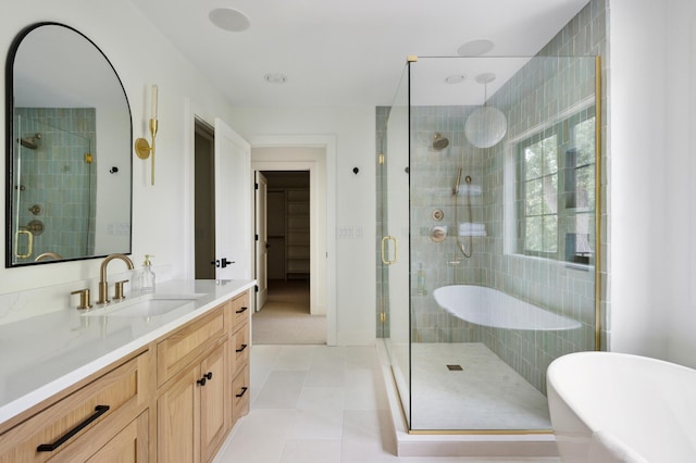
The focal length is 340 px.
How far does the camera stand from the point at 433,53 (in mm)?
2527

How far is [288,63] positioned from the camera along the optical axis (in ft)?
8.66

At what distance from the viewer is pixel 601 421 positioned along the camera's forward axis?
149 centimetres

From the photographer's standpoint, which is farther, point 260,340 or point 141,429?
point 260,340

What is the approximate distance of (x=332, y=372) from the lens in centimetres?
287

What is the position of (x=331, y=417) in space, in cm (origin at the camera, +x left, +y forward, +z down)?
(11, 217, 119)

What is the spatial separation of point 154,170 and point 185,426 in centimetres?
148

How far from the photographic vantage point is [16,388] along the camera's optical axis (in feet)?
2.38

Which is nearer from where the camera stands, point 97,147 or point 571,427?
point 571,427

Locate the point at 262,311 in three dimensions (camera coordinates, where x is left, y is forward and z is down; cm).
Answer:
(122, 486, 114)

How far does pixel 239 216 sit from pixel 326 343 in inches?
62.3

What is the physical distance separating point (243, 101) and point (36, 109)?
222 centimetres

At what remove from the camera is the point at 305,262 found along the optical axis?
757cm

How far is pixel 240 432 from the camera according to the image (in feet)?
6.61

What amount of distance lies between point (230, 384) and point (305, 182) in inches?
224

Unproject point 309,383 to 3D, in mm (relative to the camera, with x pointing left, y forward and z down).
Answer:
(303, 2662, 1189)

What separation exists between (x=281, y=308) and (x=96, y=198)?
371 cm

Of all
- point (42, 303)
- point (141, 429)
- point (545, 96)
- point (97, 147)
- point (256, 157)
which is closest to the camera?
point (141, 429)

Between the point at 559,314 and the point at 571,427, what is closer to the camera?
the point at 571,427

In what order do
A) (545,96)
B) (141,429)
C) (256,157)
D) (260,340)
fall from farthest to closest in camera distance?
(256,157), (260,340), (545,96), (141,429)

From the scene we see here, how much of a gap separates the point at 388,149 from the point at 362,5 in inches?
46.6

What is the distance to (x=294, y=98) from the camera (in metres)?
3.29

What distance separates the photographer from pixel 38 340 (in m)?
1.04
